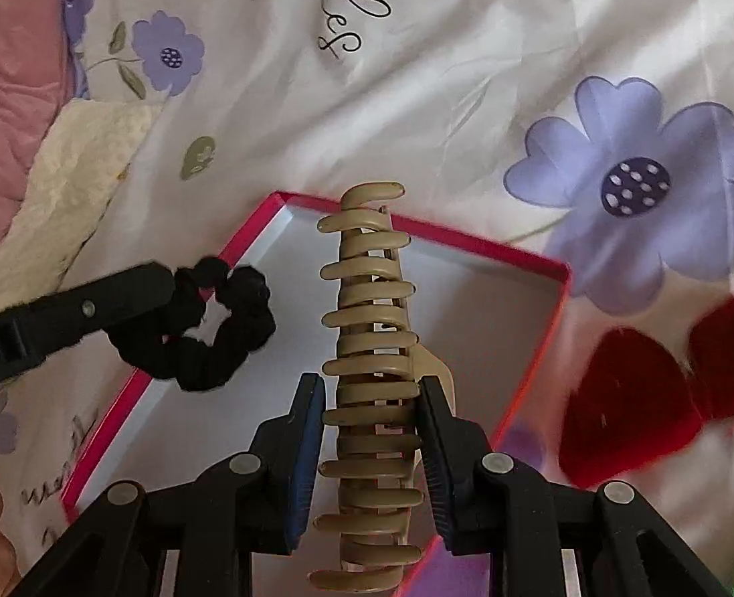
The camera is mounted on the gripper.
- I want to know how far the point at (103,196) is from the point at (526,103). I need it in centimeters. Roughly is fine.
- 51 cm.
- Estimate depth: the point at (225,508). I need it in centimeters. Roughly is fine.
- 6 cm.
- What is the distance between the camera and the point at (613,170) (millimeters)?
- 208 mm.
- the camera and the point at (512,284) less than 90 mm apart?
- No.
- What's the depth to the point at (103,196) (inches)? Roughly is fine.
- 18 in.
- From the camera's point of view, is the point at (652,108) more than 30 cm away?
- No.
